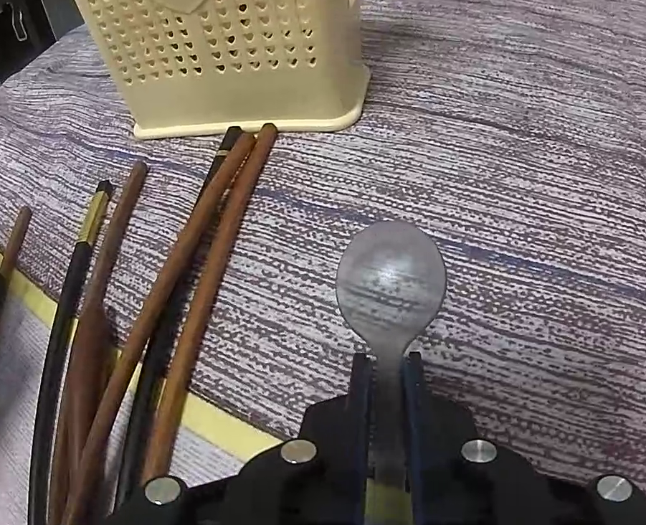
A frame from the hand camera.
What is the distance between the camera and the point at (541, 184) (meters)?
0.163 m
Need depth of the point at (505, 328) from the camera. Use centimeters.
13.0 cm
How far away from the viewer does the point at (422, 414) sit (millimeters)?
89 mm
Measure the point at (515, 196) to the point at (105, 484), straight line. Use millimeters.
184 mm
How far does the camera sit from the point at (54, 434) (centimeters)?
13.4 cm
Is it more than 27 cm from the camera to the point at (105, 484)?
No
